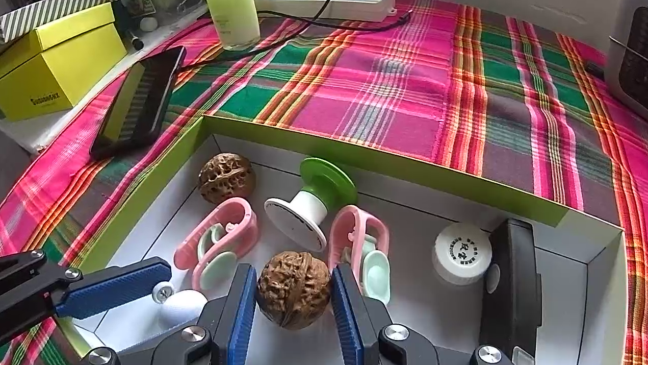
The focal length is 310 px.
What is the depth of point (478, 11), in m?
0.305
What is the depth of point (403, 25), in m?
0.296
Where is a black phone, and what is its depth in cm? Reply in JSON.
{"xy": [143, 100], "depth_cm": 26.8}
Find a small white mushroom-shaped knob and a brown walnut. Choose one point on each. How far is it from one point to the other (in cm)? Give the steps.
Small white mushroom-shaped knob: pixel (181, 307), depth ~ 12.2 cm
Brown walnut: pixel (293, 289), depth ~ 11.0 cm
Difference in the image plane ~ 5.0 cm
Depth difference = 12.2 - 11.0 = 1.2 cm
Straight-line distance = sqrt(difference in the image plane**2 + depth difference**2) = sqrt(5.0**2 + 1.2**2) = 5.1 cm
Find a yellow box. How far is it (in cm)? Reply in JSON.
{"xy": [53, 62], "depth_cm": 29.5}
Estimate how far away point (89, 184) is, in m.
0.227
